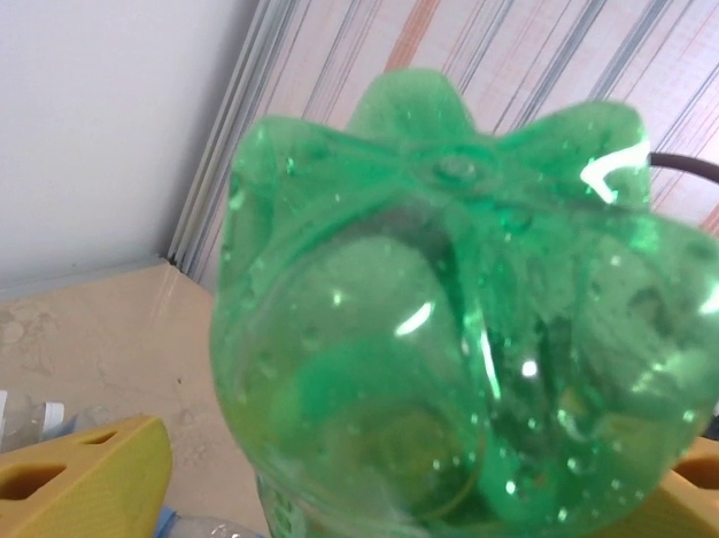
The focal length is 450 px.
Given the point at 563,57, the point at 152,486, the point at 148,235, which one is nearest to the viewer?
the point at 152,486

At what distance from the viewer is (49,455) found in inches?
2.87

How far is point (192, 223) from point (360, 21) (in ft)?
1.67

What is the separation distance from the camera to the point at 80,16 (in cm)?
58.8

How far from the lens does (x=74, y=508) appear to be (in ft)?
0.21

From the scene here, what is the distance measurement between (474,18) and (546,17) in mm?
102

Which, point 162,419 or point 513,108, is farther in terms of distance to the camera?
point 513,108

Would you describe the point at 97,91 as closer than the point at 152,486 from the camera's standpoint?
No

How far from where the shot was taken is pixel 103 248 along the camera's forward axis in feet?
2.78

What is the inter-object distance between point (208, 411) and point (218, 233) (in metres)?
0.41

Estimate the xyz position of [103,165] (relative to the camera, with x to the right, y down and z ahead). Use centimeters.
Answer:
(-43.5, -17.6, 74.8)

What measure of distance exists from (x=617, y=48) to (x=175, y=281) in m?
0.82

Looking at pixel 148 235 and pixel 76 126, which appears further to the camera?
pixel 148 235

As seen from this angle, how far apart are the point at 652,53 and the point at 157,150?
815mm

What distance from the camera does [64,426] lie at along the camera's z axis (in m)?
0.46

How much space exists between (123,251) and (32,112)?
0.35 m

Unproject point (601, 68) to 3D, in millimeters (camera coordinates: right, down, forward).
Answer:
(343, -285, 634)

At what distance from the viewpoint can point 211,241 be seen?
926 millimetres

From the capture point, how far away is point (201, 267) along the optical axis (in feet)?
3.11

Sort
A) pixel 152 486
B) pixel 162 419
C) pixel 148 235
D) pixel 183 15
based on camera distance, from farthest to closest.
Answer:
pixel 148 235 → pixel 183 15 → pixel 162 419 → pixel 152 486

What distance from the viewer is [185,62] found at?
774 mm

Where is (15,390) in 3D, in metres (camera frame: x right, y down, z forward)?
(-0.399, 0.141, 0.507)

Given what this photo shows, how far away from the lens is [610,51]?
2.055 ft
